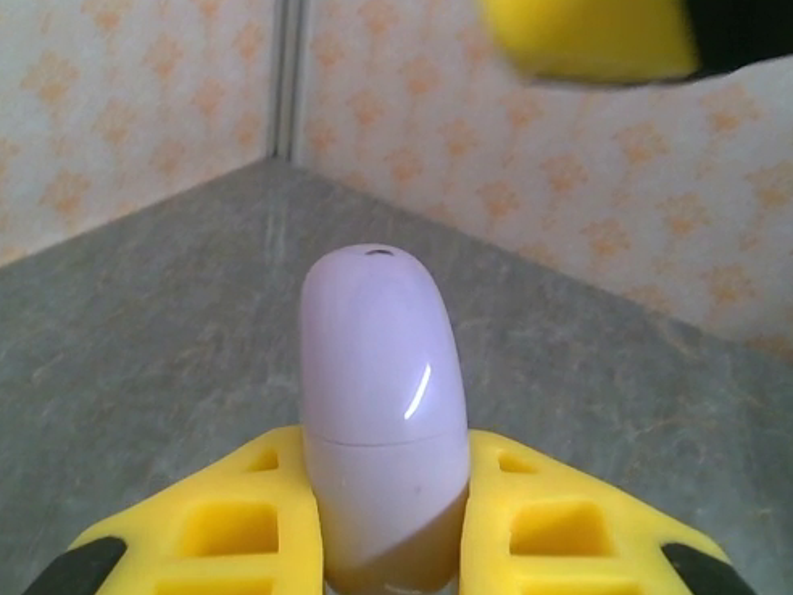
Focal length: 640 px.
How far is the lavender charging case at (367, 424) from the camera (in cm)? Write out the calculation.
True size ≈ 1.9 cm
Endpoints: (304, 429), (466, 418)
Apparent size = sqrt((466 - 304)^2 + (429 - 418)^2) = 162 px
Depth = focal length * true size / apparent size = 640 * 1.9 / 162 = 7.5 cm
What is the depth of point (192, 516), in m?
0.067
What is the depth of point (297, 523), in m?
0.065
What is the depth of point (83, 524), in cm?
39.3
